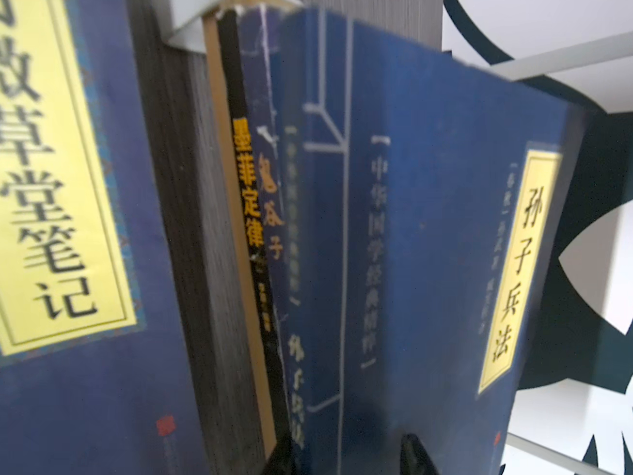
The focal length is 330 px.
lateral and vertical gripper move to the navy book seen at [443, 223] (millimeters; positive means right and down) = [24, -57]
